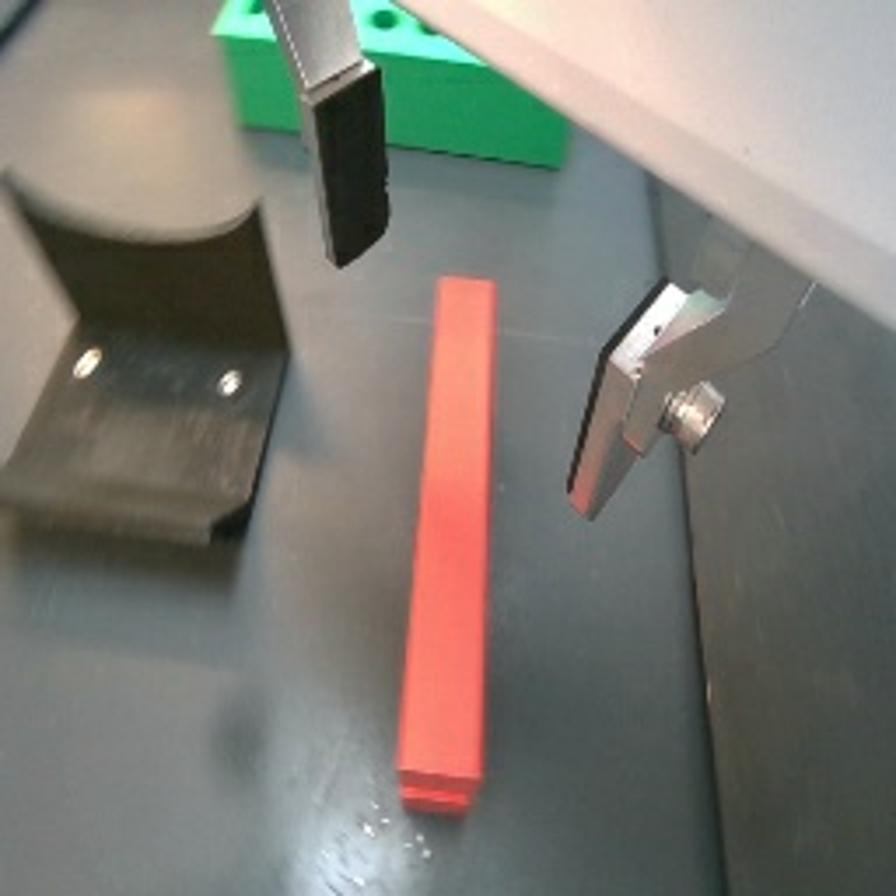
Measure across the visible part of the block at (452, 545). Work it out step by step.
Real size ≈ 2.3 cm
Endpoints: (418, 544), (488, 547)
Size in the image = sqrt((488 - 418)^2 + (547 - 544)^2) = 70 px
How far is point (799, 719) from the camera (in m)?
0.19
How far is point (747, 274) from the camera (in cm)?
8.8
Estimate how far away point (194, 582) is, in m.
0.24
